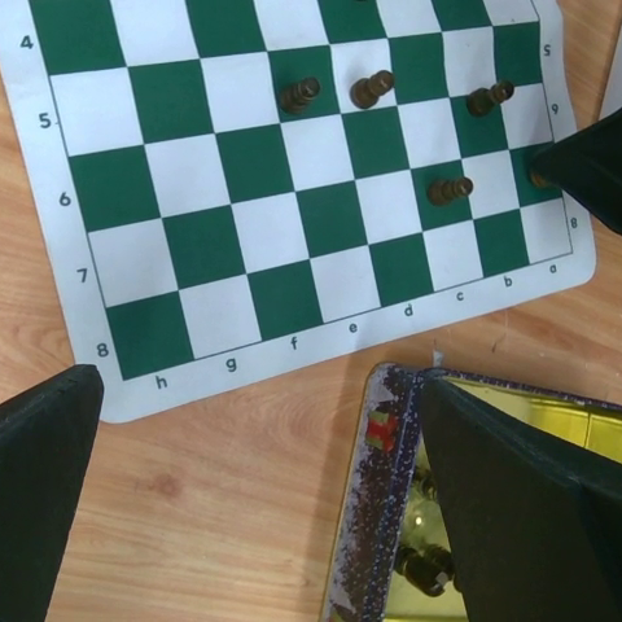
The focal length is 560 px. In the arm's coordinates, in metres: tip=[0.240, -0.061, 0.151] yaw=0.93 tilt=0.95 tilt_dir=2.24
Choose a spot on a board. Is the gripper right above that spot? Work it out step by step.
Board: pixel (255, 249)
Going straight down, the gripper lands at: (168, 360)
Offset right in the image ~ 0.044 m
Offset up in the image ~ 0.059 m
Image right, in the arm's axes = (cos(yaw), sin(yaw)) = (cos(0.93), sin(0.93)) = (0.598, 0.802)
Image up, in the arm's axes = (-sin(yaw), cos(yaw)) = (-0.802, 0.598)
Move = offset right * image right + offset up * image up = 0.044 * (0.598, 0.802) + 0.059 * (-0.802, 0.598) = (-0.021, 0.071) m
Goal = tip + move = (0.240, -0.061) + (-0.021, 0.071) = (0.219, 0.010) m
Distance to move = sqrt((-0.021)**2 + 0.071**2) = 0.074 m
Lined up (within 0.02 m)? 0.074 >= 0.02, so no
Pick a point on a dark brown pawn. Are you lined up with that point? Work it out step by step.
Dark brown pawn: pixel (489, 97)
Going straight down, the gripper lands at: (168, 360)
Offset right in the image ~ 0.180 m
Offset up in the image ~ 0.154 m
Image right, in the arm's axes = (cos(yaw), sin(yaw)) = (cos(0.93), sin(0.93)) = (0.598, 0.802)
Image up, in the arm's axes = (-sin(yaw), cos(yaw)) = (-0.802, 0.598)
Move = offset right * image right + offset up * image up = 0.180 * (0.598, 0.802) + 0.154 * (-0.802, 0.598) = (-0.016, 0.236) m
Goal = tip + move = (0.240, -0.061) + (-0.016, 0.236) = (0.224, 0.175) m
Distance to move = sqrt((-0.016)**2 + 0.236**2) = 0.237 m
Lined up (within 0.02 m)? 0.237 >= 0.02, so no
